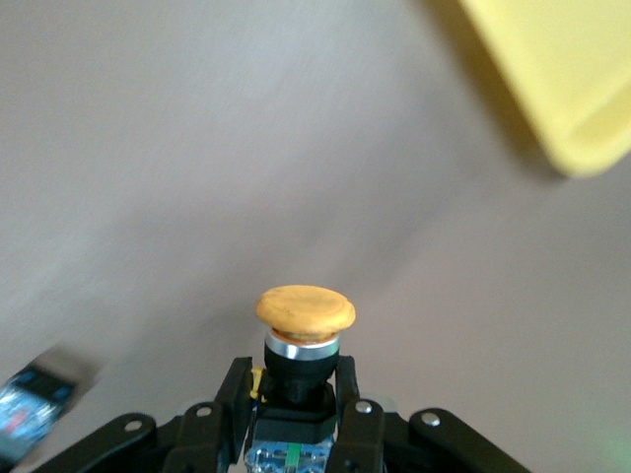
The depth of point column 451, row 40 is 24.6 cm.
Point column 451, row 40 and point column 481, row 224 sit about 12.8 cm from each other.
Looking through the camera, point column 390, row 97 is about 24.8 cm away.
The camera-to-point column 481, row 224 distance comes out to 28.0 cm.
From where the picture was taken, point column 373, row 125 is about 25.0 cm away.
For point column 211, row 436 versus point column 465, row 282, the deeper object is point column 465, row 282.
